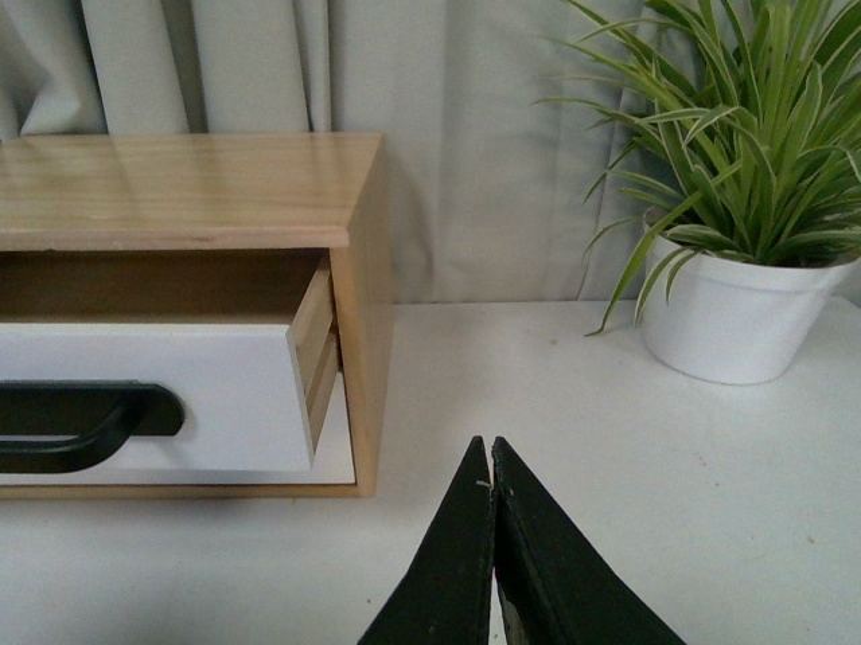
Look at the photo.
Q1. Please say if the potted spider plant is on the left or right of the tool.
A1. right

